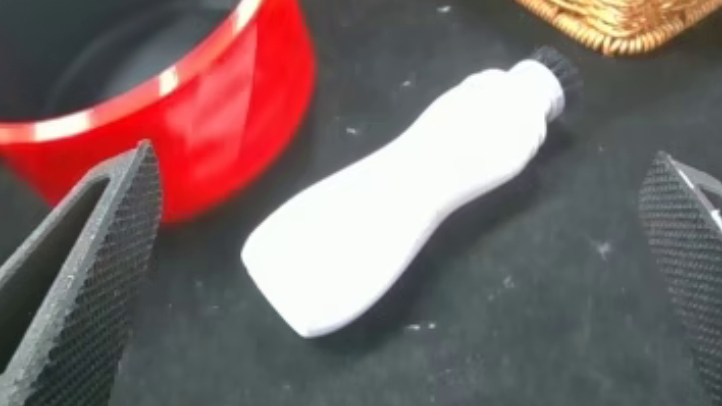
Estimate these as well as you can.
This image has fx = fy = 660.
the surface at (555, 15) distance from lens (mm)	318
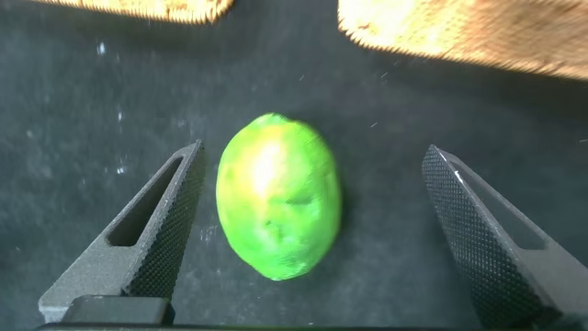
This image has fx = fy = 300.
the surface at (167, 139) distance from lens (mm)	203
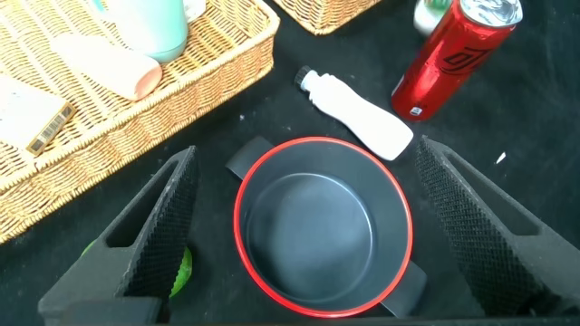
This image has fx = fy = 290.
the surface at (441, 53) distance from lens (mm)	278
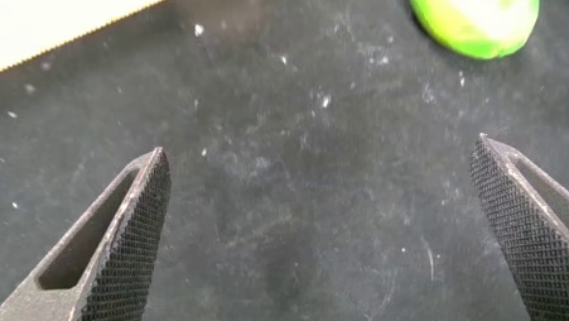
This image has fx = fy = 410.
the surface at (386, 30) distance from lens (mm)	279
